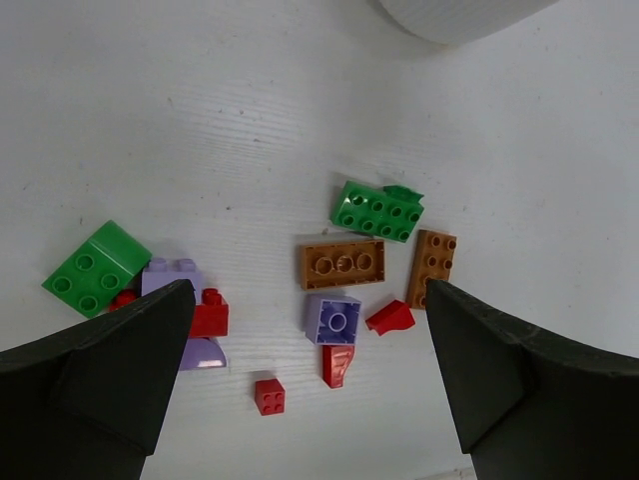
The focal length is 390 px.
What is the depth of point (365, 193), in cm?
27.2
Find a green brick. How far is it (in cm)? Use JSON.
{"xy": [112, 257], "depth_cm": 21.5}
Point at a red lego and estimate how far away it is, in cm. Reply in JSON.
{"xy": [393, 317], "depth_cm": 29.6}
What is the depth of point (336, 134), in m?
0.280
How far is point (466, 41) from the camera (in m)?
0.290
